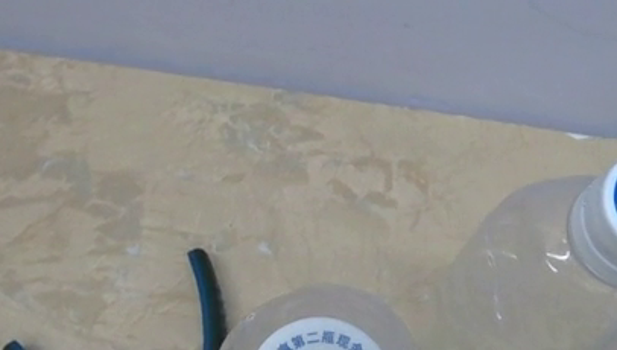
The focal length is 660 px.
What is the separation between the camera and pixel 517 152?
40.3 cm

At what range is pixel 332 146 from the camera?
41.1cm

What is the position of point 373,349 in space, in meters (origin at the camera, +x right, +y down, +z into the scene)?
(0.012, 0.033, 0.123)

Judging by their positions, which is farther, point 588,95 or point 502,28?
point 588,95

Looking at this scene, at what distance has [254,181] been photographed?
402 mm

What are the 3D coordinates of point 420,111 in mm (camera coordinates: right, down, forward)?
(71, -39, 420)

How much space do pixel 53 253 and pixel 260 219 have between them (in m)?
0.12

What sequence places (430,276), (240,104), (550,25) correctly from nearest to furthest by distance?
(550,25) < (430,276) < (240,104)

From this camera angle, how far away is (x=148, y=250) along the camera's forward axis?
1.261 feet

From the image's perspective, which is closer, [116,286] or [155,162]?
[116,286]

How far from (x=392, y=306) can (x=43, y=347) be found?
19.3 centimetres

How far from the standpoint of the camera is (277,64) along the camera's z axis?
0.42 metres

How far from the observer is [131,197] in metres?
0.40

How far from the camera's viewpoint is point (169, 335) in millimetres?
360

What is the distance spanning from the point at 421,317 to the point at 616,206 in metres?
0.21

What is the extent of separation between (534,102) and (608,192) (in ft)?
0.82

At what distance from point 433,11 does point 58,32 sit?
0.24 m

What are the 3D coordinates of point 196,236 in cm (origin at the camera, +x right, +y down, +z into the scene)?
(-6.5, 3.6, 38.7)

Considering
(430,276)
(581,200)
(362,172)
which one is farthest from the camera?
(362,172)

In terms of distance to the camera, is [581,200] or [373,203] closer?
[581,200]

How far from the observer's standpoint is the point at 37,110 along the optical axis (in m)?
0.43

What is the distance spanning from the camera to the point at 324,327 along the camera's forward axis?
0.410ft

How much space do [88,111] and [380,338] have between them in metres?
0.35
